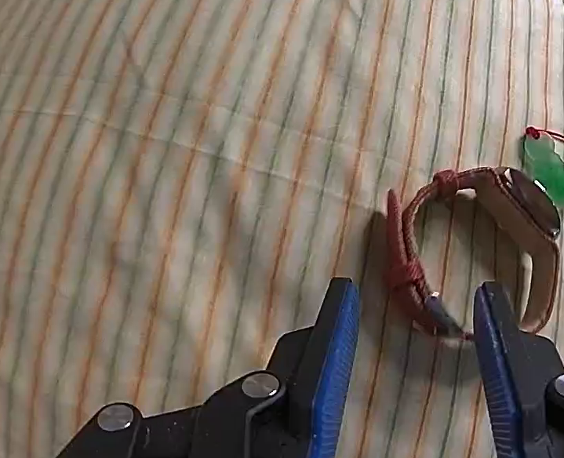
Seen from the camera, the surface at column 323, row 16 lies at a depth of 175mm.
Judging by eye, the surface at column 107, row 347 is 149mm from the camera.
In camera coordinates, the surface at column 231, row 400 has a depth of 78mm.
